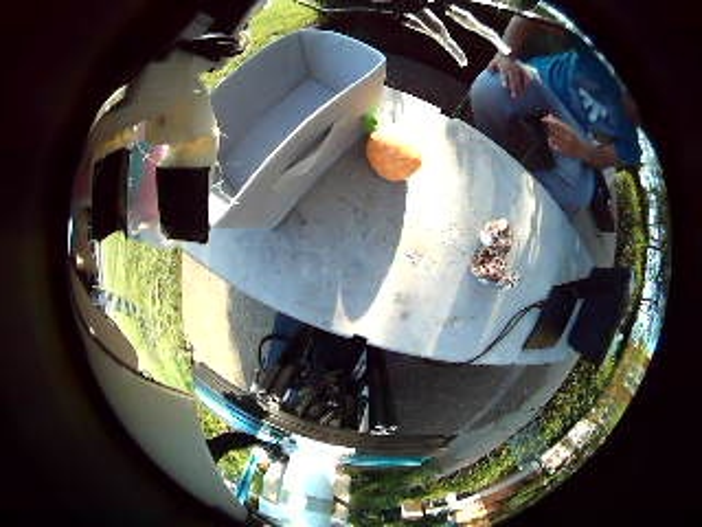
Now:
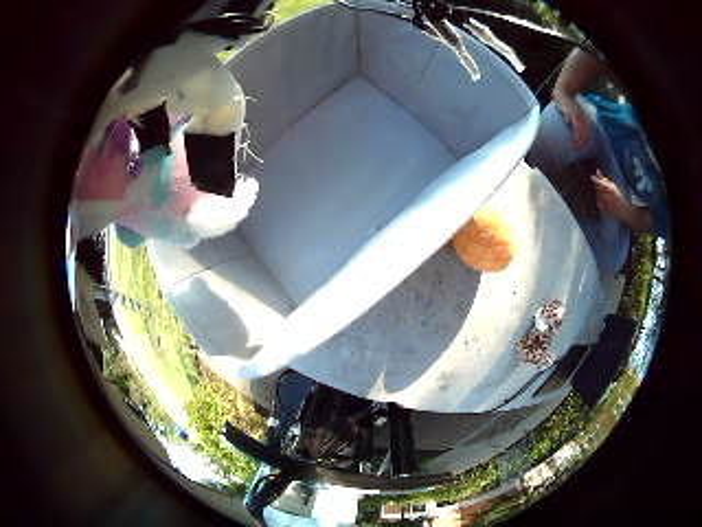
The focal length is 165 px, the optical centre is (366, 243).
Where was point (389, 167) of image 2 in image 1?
hidden
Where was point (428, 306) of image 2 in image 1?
[366, 218]
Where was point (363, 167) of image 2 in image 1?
hidden
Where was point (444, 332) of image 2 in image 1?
[385, 244]
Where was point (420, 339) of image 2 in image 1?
[365, 251]
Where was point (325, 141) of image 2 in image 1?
[287, 118]
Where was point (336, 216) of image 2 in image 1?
hidden
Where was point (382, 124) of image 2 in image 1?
[323, 103]
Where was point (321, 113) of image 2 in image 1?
[285, 102]
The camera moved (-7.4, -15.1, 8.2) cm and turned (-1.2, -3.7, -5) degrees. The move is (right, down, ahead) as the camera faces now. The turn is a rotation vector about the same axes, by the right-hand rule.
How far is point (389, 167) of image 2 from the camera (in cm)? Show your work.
Same point in image 1: hidden, so can't triangulate
Estimated depth: about 21.2 cm
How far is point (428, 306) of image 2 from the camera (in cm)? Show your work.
Same point in image 1: (366, 218)
Lens distortion: small
With the camera's turn undone = (366, 218) rotated by (1.2, 3.7, 5) degrees = (379, 215)
Disparity in y = 215 - 306 = -91 px
Pixels from centre = 215 - 243 = -28 px
Depth = (focal length * move down - pixels from centre * move ahead) / disparity = (165 * (-15.1) - (-28) * 8.2) / (-91) = (-2491.5 - (-229.6)) / (-91) = -2261.9 / (-91) = 24.9 cm
